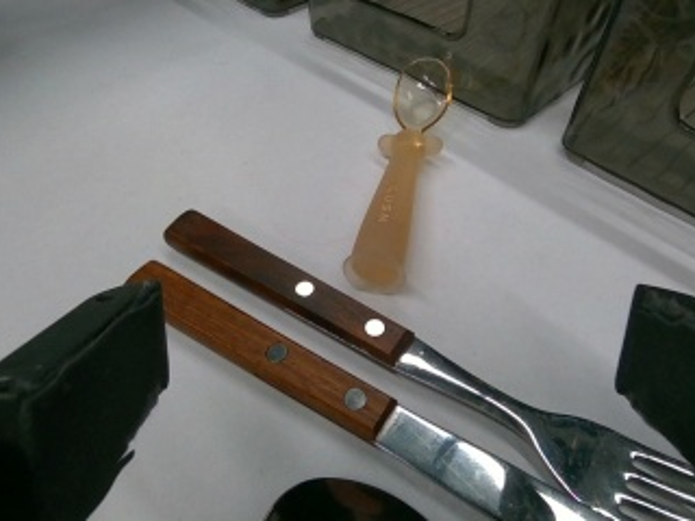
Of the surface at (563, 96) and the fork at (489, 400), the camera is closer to the fork at (489, 400).
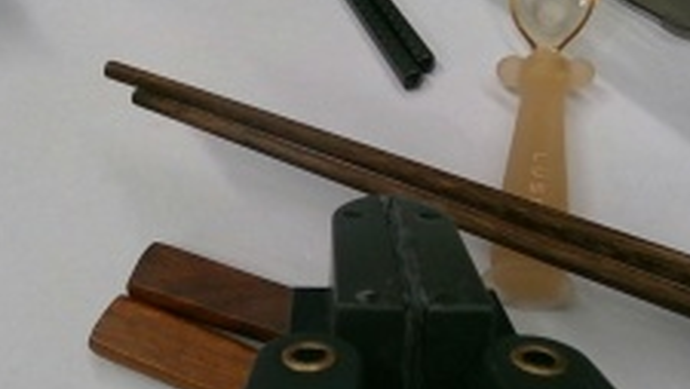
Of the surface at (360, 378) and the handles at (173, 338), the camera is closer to the surface at (360, 378).
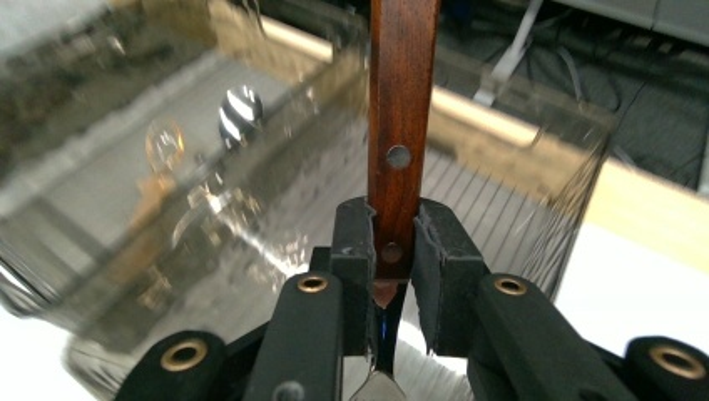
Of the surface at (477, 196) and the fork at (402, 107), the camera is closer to the fork at (402, 107).
